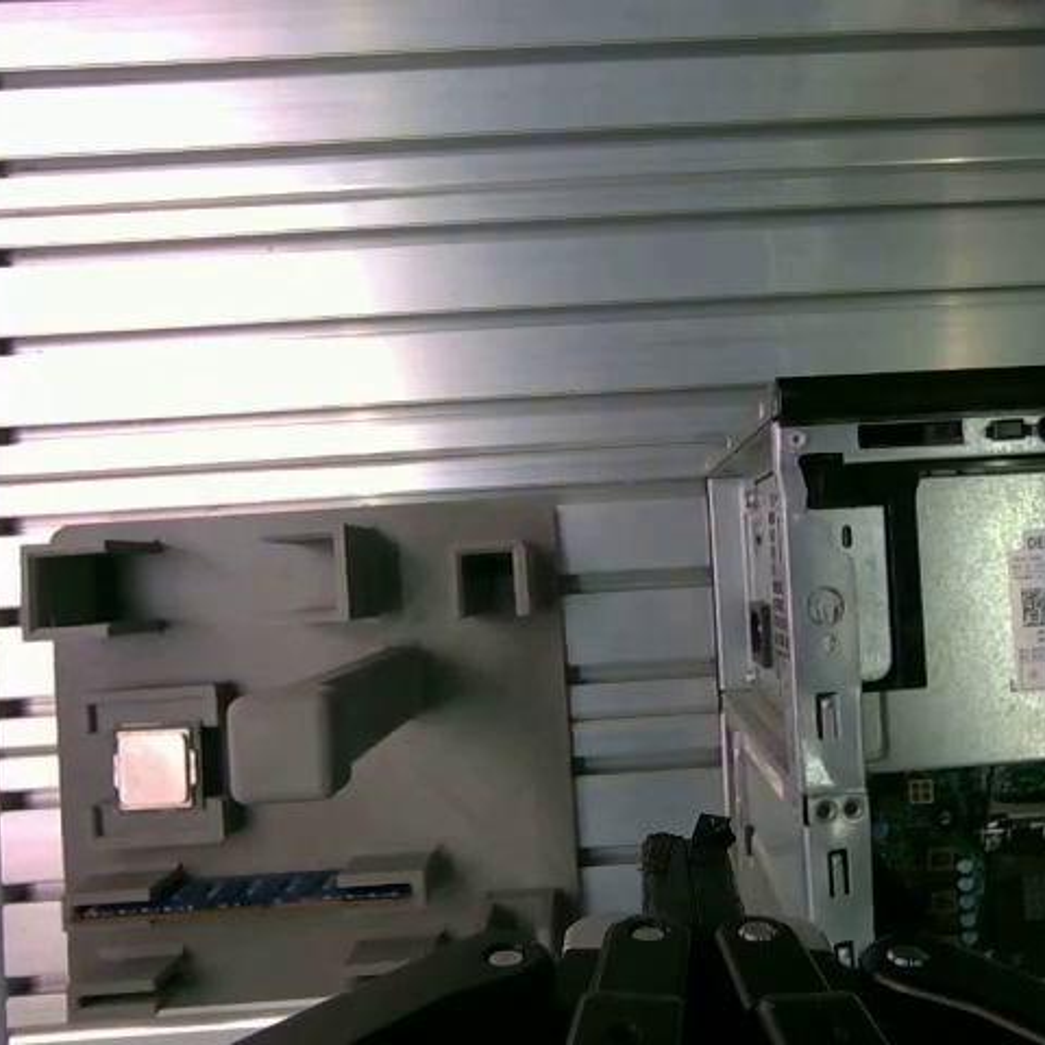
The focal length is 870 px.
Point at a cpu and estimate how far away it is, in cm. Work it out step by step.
Pixel: (157, 767)
Opposite edges: (114, 769), (197, 769)
Apparent span = 197 - 114 = 83 px
Actual span: about 3.4 cm
Distance from the camera = focal length * actual span / apparent span = 870 * 3.4 / 83 = 35.6 cm
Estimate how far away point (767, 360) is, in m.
0.39
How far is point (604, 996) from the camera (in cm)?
9.2
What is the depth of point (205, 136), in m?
0.39
